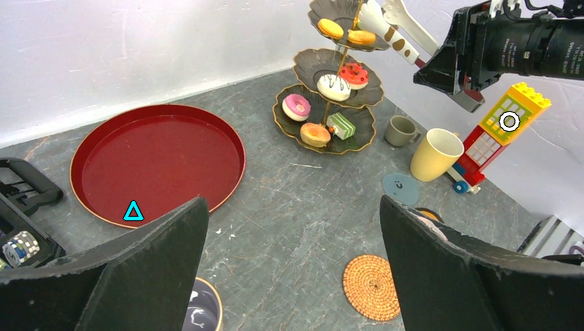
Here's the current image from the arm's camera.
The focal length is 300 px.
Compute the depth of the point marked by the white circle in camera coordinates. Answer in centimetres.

about 54.9 cm

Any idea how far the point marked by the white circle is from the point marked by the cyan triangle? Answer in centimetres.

about 69.3 cm

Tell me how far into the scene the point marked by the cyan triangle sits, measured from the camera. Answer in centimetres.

about 50.2 cm

